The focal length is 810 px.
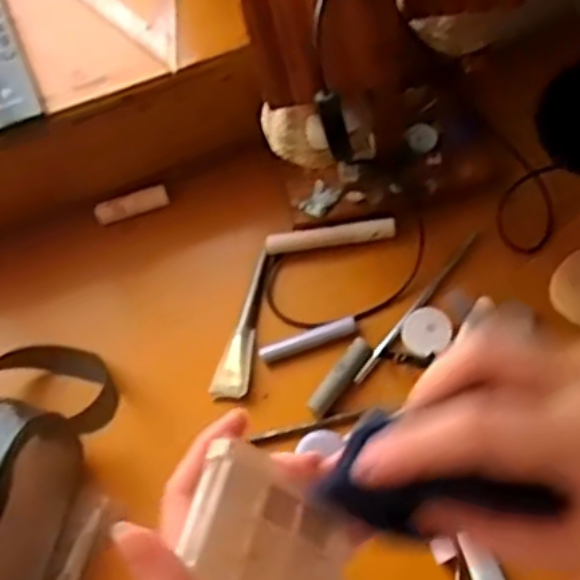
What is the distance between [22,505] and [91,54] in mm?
363

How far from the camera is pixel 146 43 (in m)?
0.715

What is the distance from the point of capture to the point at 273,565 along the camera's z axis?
12.63 inches

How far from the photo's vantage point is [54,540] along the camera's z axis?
2.253 ft

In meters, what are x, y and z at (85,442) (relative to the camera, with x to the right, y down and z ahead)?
(-0.169, 0.132, 0.709)

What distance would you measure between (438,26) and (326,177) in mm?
183

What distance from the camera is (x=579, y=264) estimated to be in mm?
711

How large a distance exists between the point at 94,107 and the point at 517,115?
0.364 metres

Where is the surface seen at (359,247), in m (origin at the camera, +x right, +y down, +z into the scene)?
(0.065, -0.036, 0.750)

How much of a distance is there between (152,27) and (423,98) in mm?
223

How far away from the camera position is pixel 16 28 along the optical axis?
737mm

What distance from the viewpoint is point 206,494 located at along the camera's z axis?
1.052 feet

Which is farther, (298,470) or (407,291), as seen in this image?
(407,291)

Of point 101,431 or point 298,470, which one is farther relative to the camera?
point 101,431

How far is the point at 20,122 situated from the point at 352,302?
297 millimetres

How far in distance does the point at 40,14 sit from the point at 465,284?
1.327 feet

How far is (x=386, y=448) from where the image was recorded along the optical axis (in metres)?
0.260

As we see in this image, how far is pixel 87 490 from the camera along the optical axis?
0.704 m

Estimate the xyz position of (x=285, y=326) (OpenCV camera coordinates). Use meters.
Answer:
(-0.001, 0.035, 0.740)

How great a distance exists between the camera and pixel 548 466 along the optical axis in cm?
24.0
